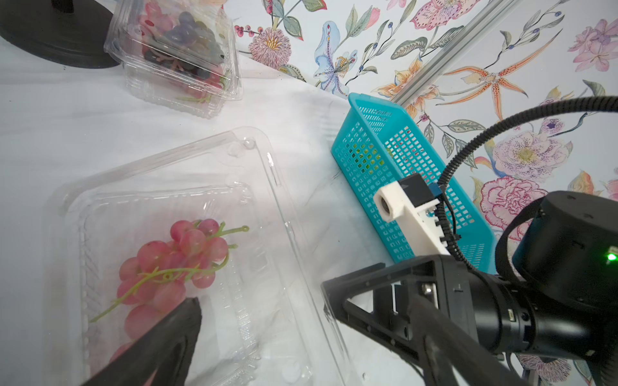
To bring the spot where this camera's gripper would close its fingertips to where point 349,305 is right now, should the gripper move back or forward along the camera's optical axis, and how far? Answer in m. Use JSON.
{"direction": "forward", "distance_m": 0.051}

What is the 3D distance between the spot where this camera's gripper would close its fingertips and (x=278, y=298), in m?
0.153

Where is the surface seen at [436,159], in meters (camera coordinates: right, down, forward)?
(0.300, -0.063, 0.498)

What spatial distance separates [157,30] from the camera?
0.230 m

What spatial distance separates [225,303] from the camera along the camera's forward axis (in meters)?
0.202

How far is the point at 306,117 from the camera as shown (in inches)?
17.89

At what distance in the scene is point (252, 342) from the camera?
0.654ft

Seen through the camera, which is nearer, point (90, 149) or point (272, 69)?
point (90, 149)

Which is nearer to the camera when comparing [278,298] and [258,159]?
[278,298]

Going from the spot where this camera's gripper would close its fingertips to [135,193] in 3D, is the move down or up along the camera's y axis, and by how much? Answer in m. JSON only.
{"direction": "up", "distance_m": 0.045}

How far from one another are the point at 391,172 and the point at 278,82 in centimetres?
29.4

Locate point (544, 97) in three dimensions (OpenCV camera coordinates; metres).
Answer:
(0.538, -0.191, 0.488)

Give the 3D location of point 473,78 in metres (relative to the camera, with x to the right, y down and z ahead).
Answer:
(0.455, -0.279, 0.587)

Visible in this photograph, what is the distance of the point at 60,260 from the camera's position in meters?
0.155

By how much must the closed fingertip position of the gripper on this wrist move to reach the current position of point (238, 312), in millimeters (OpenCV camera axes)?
(-64, 60, 109)

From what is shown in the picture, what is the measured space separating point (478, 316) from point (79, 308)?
0.281 m

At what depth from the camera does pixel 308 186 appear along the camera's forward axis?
0.352 metres

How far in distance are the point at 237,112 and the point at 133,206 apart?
0.199 m

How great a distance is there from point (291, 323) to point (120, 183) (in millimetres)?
210

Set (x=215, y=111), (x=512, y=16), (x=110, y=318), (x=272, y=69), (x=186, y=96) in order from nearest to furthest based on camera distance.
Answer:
(x=110, y=318) < (x=186, y=96) < (x=215, y=111) < (x=272, y=69) < (x=512, y=16)

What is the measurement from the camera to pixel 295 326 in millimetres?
229

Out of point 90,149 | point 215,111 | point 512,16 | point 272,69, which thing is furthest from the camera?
point 512,16

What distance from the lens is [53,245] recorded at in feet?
0.515

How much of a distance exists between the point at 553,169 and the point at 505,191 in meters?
0.091

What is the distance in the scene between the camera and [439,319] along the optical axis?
7.8cm

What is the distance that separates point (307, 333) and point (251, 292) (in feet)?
0.246

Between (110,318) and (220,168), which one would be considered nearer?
(110,318)
